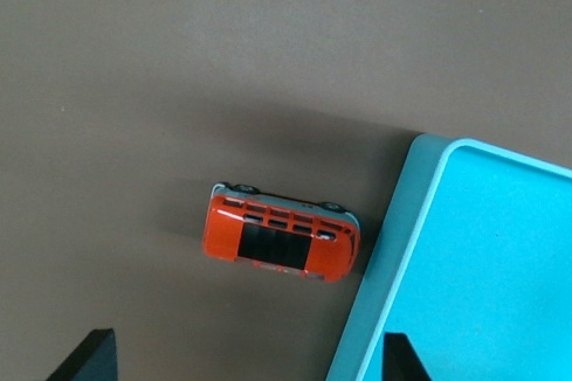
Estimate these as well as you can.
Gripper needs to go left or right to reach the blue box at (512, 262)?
My answer: right.
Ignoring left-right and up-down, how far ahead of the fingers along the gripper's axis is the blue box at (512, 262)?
I'd say 21.1 centimeters.
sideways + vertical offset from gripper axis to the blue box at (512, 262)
You'd move 20.6 centimeters right and 3.5 centimeters down.
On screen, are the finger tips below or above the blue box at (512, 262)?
In the photo, the finger tips are below the blue box at (512, 262).
